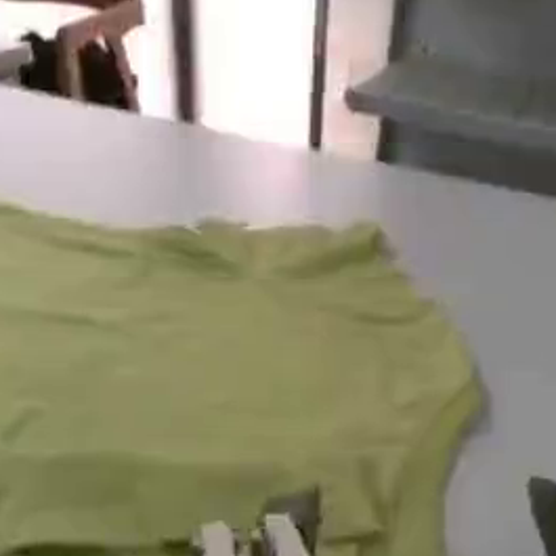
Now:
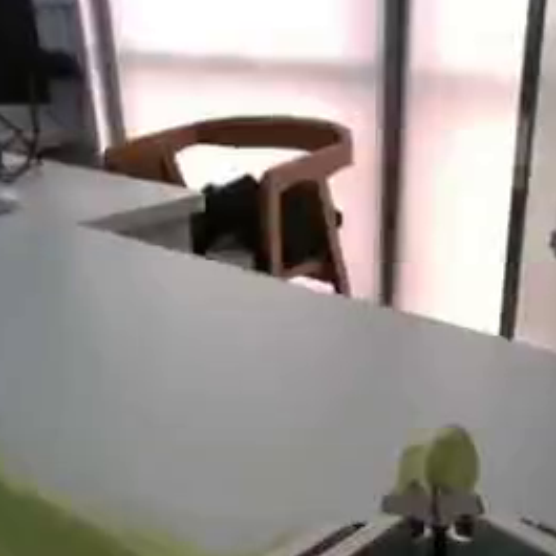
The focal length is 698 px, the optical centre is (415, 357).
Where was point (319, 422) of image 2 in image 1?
[218, 199]
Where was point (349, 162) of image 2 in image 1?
[141, 21]
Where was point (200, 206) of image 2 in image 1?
[29, 59]
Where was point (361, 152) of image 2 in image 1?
[149, 10]
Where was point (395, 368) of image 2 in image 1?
[257, 170]
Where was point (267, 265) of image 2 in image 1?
hidden
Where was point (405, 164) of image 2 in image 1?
[197, 25]
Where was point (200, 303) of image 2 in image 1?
[87, 131]
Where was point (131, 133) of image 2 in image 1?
out of view
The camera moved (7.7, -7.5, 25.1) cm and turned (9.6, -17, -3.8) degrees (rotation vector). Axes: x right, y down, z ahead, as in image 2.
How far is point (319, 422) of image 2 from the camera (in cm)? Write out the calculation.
In image 1: (218, 199)
Lens distortion: small
Corrected for the turn = (218, 199) rotated by (-9.6, 17, 3.8) degrees = (439, 317)
Disparity in x = 439 - 319 = 120 px
Pixels from centre = 439 - 415 = 24 px
Depth = (focal length * move right - pixels from centre * move ahead) / disparity = (698 * 7.7 - 24 * 25.1) / 120 = (5374.6 - 602.4) / 120 = 4772.2 / 120 = 39.8 cm
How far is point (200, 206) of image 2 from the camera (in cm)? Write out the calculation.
In image 1: (29, 59)
Lens distortion: too large to triangulate
Depth by eye ≈ 93.0 cm
